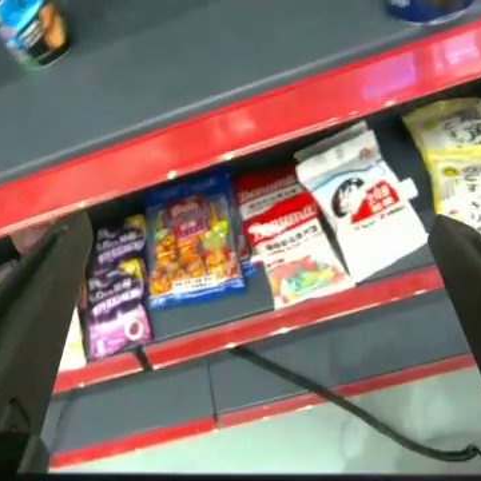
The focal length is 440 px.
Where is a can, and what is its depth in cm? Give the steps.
Pixel: (27, 19)
Opposite edges: (2, 39), (63, 20)
Apparent size = √((63 - 2)² + (39 - 20)²) = 64 px
Actual size ≈ 6.1 cm
Distance = focal length × actual size / apparent size = 440 × 6.1 / 64 = 41.9 cm
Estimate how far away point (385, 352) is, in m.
0.999
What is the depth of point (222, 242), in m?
0.737
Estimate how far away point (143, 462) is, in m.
1.117
